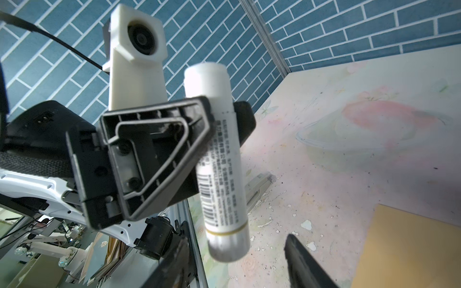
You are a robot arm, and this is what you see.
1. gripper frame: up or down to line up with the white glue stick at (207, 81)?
In the end effector's frame, the vertical direction toward the white glue stick at (207, 81) is up.
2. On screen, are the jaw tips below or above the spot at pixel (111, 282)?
In the photo, the jaw tips are above the spot at pixel (111, 282).
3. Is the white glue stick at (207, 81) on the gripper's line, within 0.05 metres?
No
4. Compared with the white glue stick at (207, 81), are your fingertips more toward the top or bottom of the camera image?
The fingertips are nearer the bottom of the camera image than the white glue stick at (207, 81).
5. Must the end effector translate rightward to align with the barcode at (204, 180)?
No
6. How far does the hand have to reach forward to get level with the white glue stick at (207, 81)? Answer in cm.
For the fingertips to be even with the white glue stick at (207, 81), the arm must advance 1.9 centimetres.
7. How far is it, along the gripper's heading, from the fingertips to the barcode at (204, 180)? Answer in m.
In the pointing direction, the distance still to close between the jaws and the barcode at (204, 180) is 0.006 metres.
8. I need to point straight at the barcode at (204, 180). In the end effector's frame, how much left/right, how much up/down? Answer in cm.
The alignment correction needed for the barcode at (204, 180) in the gripper's frame is 1.4 centimetres to the left and 3.8 centimetres up.
